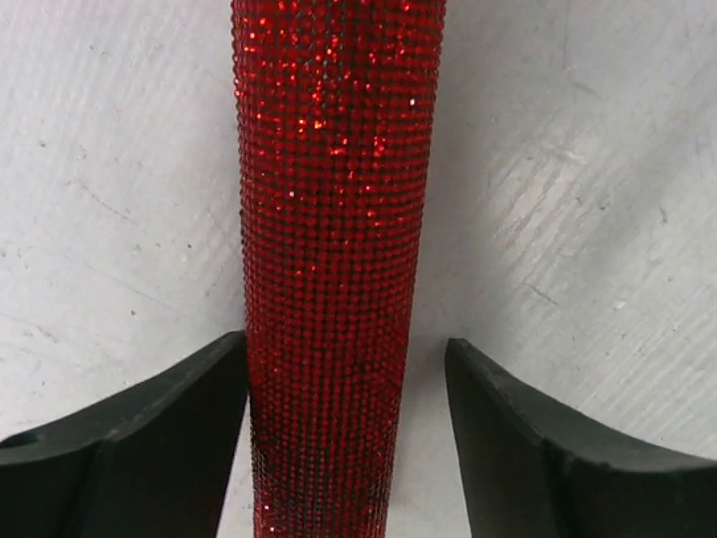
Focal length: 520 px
Query: From the camera, how far is the spot at 136,423?
Result: 8.3 cm
Query: which one is more distant the spot at 543,386 or the spot at 295,113
Result: the spot at 543,386
Query: Do you think the spot at 162,476 or the spot at 697,72 is closer to the camera?
Result: the spot at 162,476
Query: Give the depth of the spot at 529,206 relative to the camera.
Result: 13.4 cm
Query: I'd like the distance from the camera to the spot at 197,514.
Result: 10.8 cm
Query: How far does the spot at 697,72 sit from the spot at 197,514?
Result: 14.9 cm
Query: Please estimate how far the spot at 162,476 lies from the spot at 529,206.
Result: 10.4 cm
Query: The spot at 543,386 is how far from the spot at 136,423?
Result: 11.6 cm
